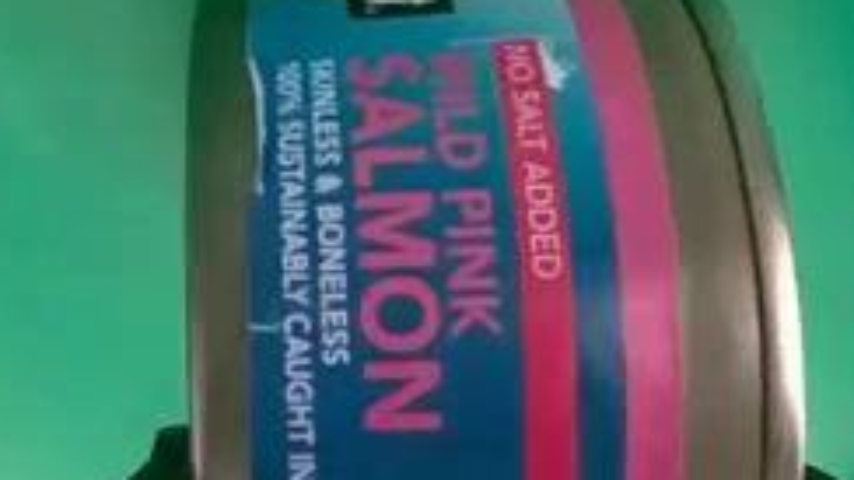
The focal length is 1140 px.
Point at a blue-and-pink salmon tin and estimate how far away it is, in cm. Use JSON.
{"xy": [498, 415], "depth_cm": 7.7}
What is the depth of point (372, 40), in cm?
8.8
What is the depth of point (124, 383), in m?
0.19
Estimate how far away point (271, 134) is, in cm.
8.4
